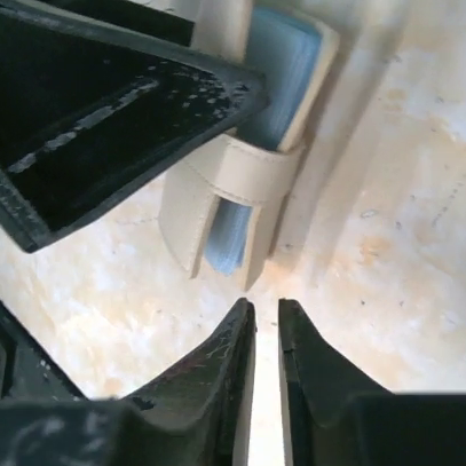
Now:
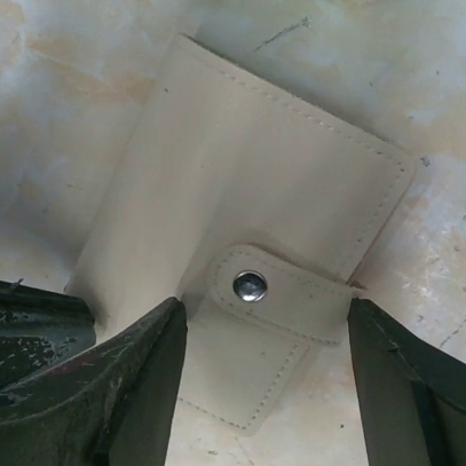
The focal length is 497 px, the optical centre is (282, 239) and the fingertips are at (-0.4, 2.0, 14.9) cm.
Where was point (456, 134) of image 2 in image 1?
[419, 32]
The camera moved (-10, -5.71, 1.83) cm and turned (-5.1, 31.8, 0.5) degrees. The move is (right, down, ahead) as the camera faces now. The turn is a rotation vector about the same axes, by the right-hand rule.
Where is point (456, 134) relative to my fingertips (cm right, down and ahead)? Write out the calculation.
In image 1: (419, 32)
Lens distortion: small
With the camera's turn undone = (419, 32) rotated by (5.1, -31.8, -0.5) degrees = (133, -24)
Parallax in x = 133 - 456 = -323 px
Pixels from centre = 133 - 282 = -149 px
Depth = (focal length * move right - pixels from centre * move ahead) / parallax = (497 * (-10) - (-149) * 1.83) / (-323) = (-4970 - (-272.67)) / (-323) = -4697.33 / (-323) = 14.5 cm
Right of the camera = (x - centre x) * depth / focal length = (456 - 282) * 14.5 / 497 = 5.1 cm
Down from the camera = (y - centre y) * depth / focal length = (134 - 239) * 14.5 / 497 = -3.1 cm
From the fingertips = (right, down, depth) - fingertips = (5.1, -3.1, 14.5) - (-0.4, 2.0, 14.9) = (5.5, -5.1, -0.4) cm
If I closed now, would that point be between the fingertips? no
